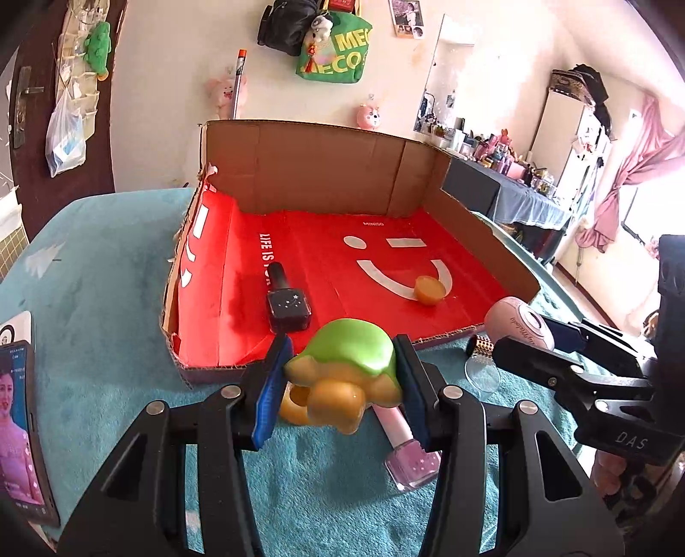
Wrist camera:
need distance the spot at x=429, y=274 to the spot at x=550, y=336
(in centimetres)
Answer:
21.7 cm
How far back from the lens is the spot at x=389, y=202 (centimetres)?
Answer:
41.7 cm
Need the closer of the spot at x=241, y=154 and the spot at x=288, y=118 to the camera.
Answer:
the spot at x=241, y=154
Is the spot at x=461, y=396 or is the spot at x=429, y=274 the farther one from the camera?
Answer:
the spot at x=429, y=274
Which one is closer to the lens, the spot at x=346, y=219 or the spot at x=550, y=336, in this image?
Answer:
the spot at x=550, y=336
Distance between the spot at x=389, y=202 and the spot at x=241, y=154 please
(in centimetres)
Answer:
24.3 cm
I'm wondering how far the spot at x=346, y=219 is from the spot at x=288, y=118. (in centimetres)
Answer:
106.8 cm
